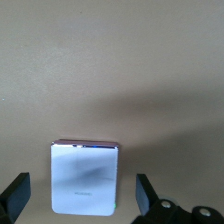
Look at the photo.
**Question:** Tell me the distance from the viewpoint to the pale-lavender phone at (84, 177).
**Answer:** 203 mm.

